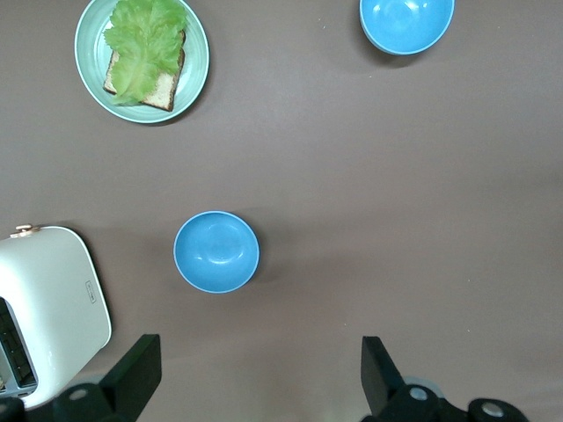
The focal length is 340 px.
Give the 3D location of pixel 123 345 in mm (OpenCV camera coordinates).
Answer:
(-298, 242, 627)

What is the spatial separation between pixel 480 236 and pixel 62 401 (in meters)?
0.646

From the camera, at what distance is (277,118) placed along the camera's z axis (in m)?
0.557

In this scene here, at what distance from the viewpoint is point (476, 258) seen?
23.83 inches

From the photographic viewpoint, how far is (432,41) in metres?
0.498

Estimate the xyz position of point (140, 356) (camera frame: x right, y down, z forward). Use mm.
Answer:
(-55, 54, 129)

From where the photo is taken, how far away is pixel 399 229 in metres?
0.593

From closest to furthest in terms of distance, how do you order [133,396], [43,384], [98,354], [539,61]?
[133,396] < [43,384] < [539,61] < [98,354]

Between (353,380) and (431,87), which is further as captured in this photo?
(353,380)

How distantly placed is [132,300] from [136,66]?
394 mm

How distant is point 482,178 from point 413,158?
12.7cm

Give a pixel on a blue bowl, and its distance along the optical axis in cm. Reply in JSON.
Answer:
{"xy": [216, 251], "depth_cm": 58.5}

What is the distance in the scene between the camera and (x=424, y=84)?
0.551m

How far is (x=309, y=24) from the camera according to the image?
53.2 cm

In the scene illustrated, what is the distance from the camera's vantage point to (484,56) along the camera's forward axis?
544mm

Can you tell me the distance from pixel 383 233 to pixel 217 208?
291 millimetres

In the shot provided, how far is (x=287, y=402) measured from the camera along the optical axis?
653 millimetres

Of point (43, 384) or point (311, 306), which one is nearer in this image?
point (43, 384)
